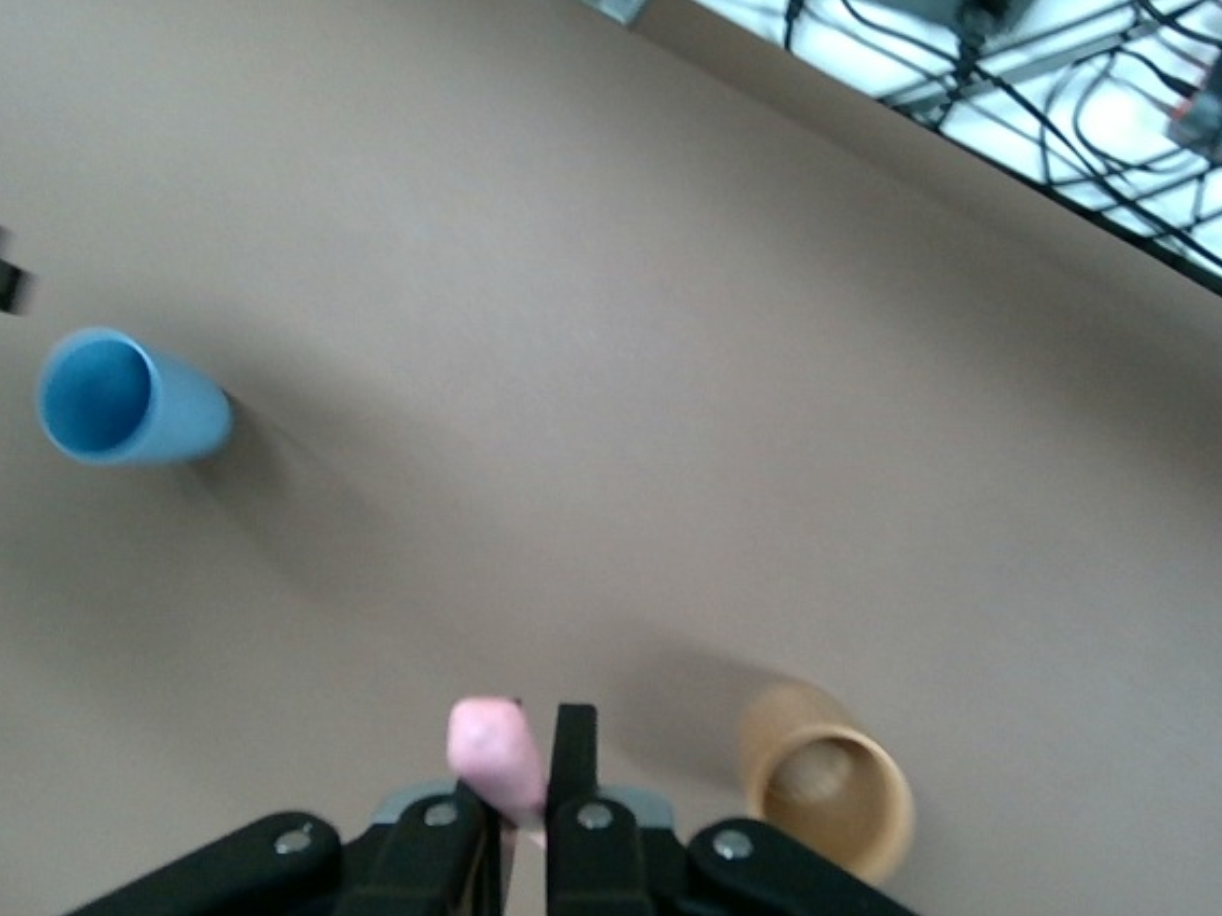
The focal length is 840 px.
Estimate depth: the pink stub. [centimeters] No need to be exact. Tell me briefly.
Answer: 12 centimetres, roughly.
